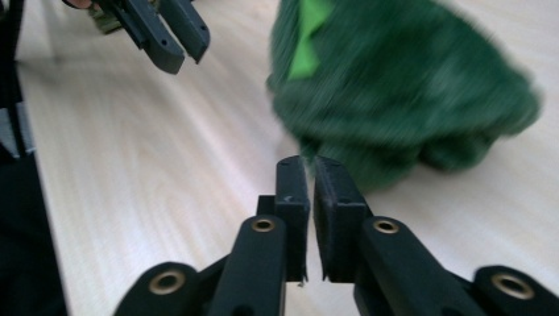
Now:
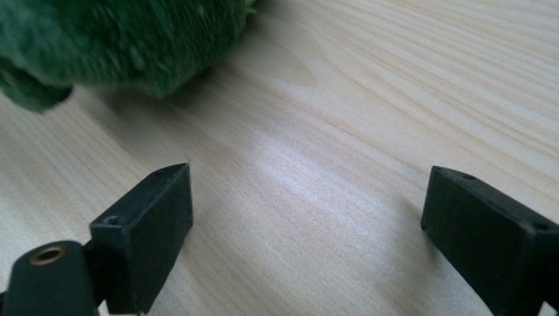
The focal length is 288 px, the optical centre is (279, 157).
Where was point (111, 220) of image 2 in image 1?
on the gripper
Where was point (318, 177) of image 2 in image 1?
[460, 217]
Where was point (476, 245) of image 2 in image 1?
on the gripper
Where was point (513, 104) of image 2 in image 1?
out of view
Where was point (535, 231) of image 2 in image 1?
on the gripper
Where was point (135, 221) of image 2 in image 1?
on the gripper
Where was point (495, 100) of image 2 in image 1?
out of view
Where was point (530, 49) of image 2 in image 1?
out of view
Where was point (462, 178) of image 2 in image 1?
on the gripper
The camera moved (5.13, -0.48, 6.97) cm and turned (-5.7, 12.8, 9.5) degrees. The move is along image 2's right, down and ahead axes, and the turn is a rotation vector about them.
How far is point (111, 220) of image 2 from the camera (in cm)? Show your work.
Same point in image 1: it moves with the camera, so can't triangulate
Depth: about 5.7 cm
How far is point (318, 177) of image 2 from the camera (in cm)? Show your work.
Same point in image 1: (460, 217)
Lens distortion: small
Without the rotation = (460, 217) rotated by (5.7, -12.8, -9.5) degrees = (383, 161)
Disparity in x = 383 - 318 = 65 px
Pixels from centre = 383 - 279 = 104 px
Depth = (focal length * move right - pixels from centre * move ahead) / disparity = (288 * 5.13 - 104 * 6.97) / 65 = (1477.44 - 724.88) / 65 = 752.56 / 65 = 11.6 cm
